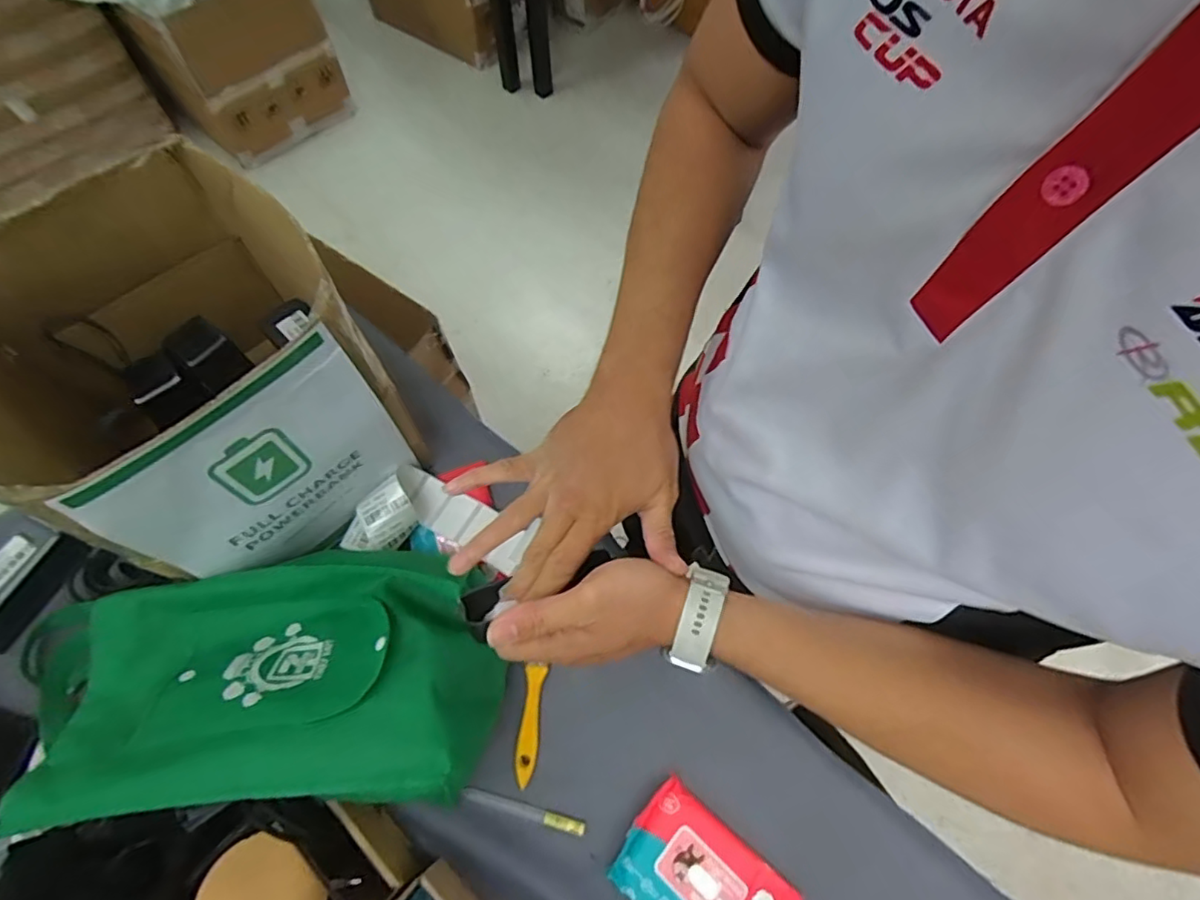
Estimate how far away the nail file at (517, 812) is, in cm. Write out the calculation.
Edge pixels: (462, 792), (586, 831)
True span: about 11.7 cm
Apparent span = sqrt((586 - 462)^2 + (831 - 792)^2) = 130 px
Focal length: about 590 px
Distance = focal length * true span / apparent span = 590 * 11.7 / 130 = 53.1 cm
